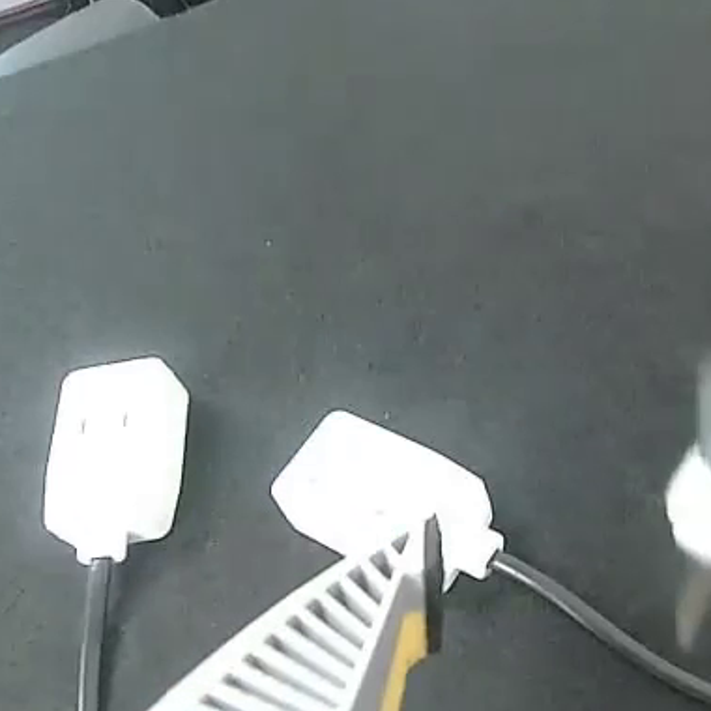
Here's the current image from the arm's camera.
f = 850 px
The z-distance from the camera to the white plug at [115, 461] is 22.3 cm.
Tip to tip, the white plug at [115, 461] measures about 5.5 cm.
